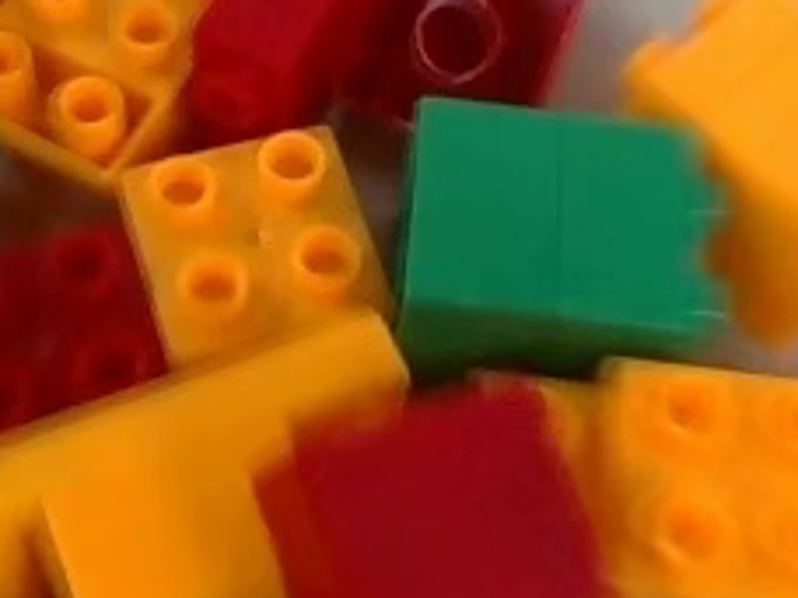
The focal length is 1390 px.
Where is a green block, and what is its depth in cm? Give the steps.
Position in the image: (554, 239)
Endpoints: (407, 239), (705, 239)
Size in pixels = 705 - 407 = 298 px
Real size ≈ 3.5 cm
Distance from the camera = focal length · real size / size in pixels = 1390 · 3.5 / 298 = 16.3 cm
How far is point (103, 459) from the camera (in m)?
0.149
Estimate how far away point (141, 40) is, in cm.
18.1
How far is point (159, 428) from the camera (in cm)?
15.1
